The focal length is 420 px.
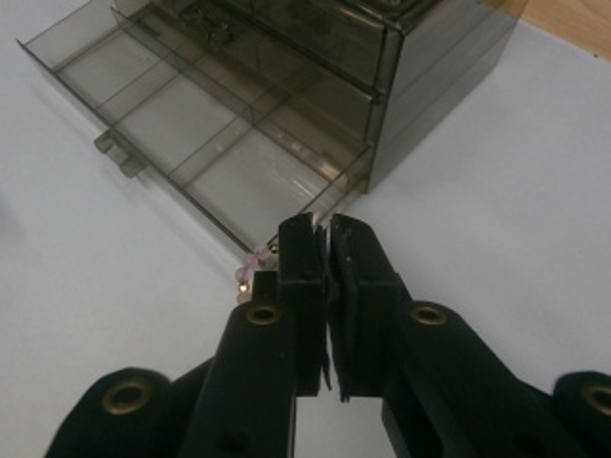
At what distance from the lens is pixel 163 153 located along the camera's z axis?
245mm

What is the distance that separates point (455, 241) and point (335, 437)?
11.2cm

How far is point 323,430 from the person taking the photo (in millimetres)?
177

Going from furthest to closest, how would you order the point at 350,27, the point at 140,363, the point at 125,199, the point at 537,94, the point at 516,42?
the point at 516,42 → the point at 537,94 → the point at 125,199 → the point at 140,363 → the point at 350,27

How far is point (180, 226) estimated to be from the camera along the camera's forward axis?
8.76 inches

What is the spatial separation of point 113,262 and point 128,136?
0.278ft

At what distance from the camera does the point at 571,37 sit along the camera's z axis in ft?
1.03

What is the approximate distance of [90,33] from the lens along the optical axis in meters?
0.28

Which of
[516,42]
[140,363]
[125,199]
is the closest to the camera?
[140,363]

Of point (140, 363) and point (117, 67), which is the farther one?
point (117, 67)

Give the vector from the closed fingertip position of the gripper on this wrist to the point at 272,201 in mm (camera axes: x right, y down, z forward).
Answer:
(-20, -24, 116)

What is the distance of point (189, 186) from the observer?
0.766 ft

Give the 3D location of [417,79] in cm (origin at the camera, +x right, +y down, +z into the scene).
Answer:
(4.6, -6.3, 17.6)

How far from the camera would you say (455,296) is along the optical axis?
20.4 centimetres

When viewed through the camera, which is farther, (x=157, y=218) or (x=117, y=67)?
(x=117, y=67)

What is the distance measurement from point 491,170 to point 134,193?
0.663ft

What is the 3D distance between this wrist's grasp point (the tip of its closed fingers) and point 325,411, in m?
0.10

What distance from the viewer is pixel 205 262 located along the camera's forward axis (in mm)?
213

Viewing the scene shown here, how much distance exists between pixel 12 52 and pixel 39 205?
14.4 centimetres

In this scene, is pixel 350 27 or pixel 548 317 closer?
pixel 350 27

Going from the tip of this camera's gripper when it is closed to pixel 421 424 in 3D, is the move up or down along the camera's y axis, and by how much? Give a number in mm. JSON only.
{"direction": "down", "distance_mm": 22}

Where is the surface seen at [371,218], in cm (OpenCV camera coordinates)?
(3.5, -0.6, 22.4)

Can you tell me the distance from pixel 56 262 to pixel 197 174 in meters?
0.09

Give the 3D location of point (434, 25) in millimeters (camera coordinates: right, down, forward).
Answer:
(47, -75, 155)

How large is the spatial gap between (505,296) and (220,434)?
0.617ft

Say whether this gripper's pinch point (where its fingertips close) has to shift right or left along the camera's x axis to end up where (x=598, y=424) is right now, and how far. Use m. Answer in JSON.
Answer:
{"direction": "right", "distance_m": 0.035}

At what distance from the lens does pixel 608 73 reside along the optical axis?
27.0cm
